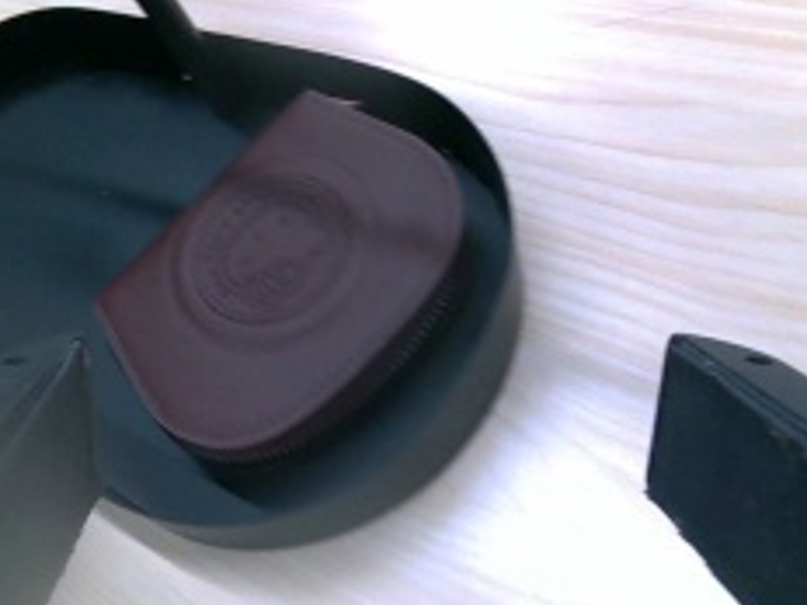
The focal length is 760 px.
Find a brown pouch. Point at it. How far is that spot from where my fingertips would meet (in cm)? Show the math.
Where the fingertips would meet: pixel (364, 373), depth: about 11.2 cm
Brown pouch: pixel (266, 311), depth: about 20.7 cm
Forward = object depth - fingertip depth = 20.7 - 11.2 = 9.5 cm
Right of the fingertips: about -1.9 cm
Down from the fingertips: about -1.2 cm
Straight-line distance = sqrt(forward^2 + right^2 + down^2) = sqrt(9.5^2 + (-1.9)^2 + (-1.2)^2) = 9.8 cm
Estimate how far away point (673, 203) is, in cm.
21.3
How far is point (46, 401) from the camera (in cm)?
8.3
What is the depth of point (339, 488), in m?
0.192
